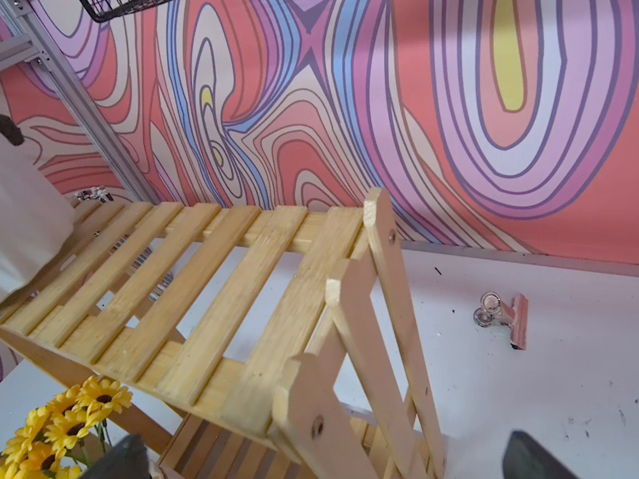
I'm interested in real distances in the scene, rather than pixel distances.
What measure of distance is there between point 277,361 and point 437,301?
378 millimetres

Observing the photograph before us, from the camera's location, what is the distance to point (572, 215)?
1.453ft

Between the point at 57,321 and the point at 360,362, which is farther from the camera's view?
the point at 57,321

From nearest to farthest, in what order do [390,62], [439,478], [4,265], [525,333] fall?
[4,265], [439,478], [525,333], [390,62]

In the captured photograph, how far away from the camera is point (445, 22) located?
1.260 feet

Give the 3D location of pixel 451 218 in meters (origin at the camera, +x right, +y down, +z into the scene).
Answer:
(0.193, -0.029, 0.531)

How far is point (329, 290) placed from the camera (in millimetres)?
127

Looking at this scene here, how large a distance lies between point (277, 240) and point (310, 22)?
14.41 inches

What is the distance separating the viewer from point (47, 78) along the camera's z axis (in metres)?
0.691

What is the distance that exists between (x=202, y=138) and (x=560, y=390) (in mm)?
631

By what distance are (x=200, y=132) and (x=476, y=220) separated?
0.486 m

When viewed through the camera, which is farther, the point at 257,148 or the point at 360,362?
the point at 257,148

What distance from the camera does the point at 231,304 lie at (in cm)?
16.0

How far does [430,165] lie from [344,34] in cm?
19.0

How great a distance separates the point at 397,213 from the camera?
57.4cm

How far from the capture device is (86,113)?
29.11 inches

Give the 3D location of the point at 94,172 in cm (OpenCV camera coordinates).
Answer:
(-46.6, -13.0, 77.9)

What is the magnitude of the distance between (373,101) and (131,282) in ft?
1.238

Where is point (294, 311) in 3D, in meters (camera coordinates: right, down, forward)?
(-0.010, 0.026, 0.144)

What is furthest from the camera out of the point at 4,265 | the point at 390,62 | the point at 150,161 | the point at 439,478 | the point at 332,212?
the point at 150,161

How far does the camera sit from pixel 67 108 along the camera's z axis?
72.5 centimetres

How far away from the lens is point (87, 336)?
17.8 cm
